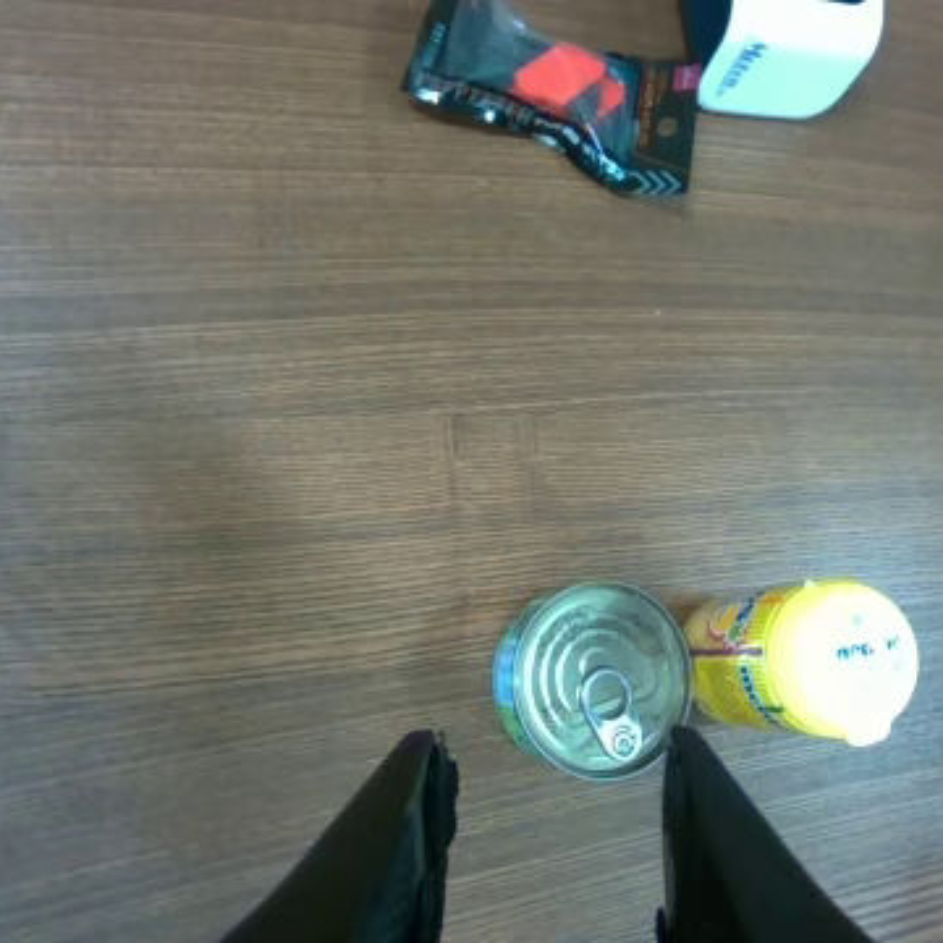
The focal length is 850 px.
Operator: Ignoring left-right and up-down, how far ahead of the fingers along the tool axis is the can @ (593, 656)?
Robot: Roughly 0.190 metres.
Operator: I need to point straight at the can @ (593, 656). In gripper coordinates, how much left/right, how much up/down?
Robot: Right 0.014 metres, then down 0.134 metres.
